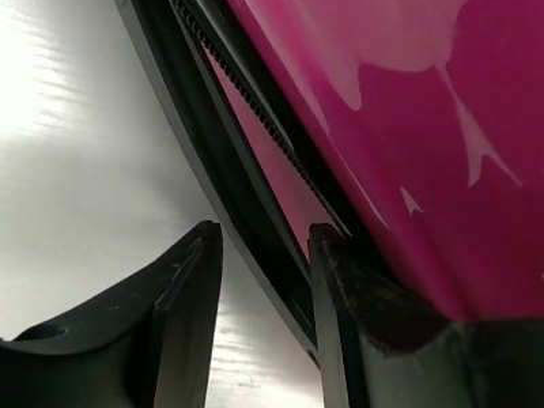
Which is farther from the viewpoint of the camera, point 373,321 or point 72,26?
point 72,26

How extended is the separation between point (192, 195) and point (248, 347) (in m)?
0.072

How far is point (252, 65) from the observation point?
0.416 feet

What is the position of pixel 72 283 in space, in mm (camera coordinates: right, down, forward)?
(-74, 29, 201)

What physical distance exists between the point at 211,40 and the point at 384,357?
9.0 cm

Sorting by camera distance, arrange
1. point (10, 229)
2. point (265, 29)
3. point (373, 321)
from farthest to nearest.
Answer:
point (10, 229) > point (265, 29) > point (373, 321)

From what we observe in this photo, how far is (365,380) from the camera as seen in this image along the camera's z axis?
7.5 cm

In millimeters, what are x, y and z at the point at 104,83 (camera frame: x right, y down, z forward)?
(-62, -45, 197)

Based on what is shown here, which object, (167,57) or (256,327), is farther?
(256,327)

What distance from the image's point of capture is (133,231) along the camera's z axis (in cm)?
20.8

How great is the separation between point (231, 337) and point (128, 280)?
13.5 cm

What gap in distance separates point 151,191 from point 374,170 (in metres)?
0.108

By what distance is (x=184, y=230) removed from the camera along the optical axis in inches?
8.52

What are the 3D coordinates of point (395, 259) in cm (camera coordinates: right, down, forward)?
(3.1, 1.4, 13.2)

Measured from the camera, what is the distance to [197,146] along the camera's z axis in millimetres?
147

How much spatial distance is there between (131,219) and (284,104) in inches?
3.99

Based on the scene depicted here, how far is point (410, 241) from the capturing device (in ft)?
0.427

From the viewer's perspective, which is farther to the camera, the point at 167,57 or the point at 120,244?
the point at 120,244

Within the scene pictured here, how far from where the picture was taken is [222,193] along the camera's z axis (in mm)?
153

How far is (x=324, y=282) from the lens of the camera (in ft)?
0.379

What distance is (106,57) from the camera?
196mm

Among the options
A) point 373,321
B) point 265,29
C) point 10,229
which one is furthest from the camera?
point 10,229

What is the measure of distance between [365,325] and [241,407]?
175 mm
